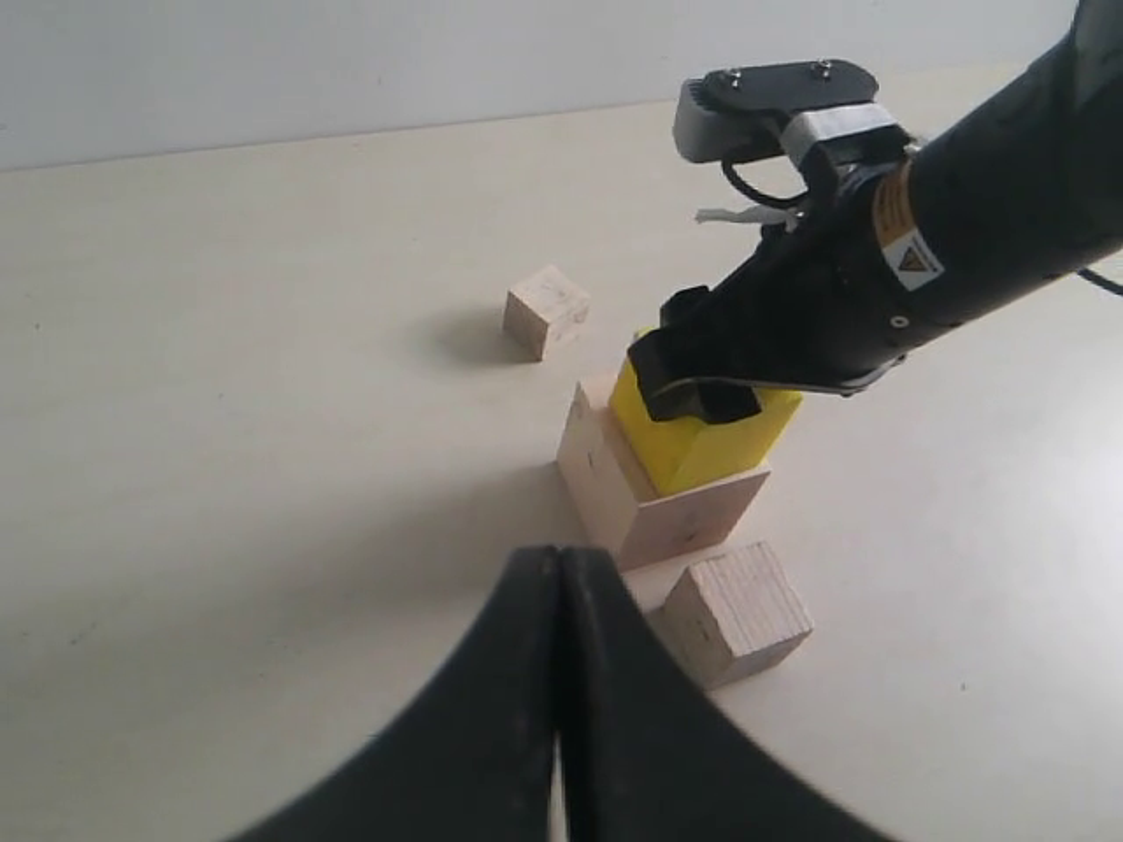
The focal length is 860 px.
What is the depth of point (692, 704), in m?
0.08
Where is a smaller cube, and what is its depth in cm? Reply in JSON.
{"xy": [737, 613], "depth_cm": 41.7}
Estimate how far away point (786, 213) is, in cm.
33.1
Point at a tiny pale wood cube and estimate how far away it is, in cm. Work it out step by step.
Pixel: (546, 313)
Opposite edges: (516, 341), (571, 282)
Span in pixels = √((571 − 516)² + (341 − 282)²) = 81 px
Physical span ≈ 5.3 cm
Distance = focal length × physical span ÷ span in pixels = 860 × 5.3 ÷ 81 = 56.3 cm
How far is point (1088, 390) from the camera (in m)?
0.64
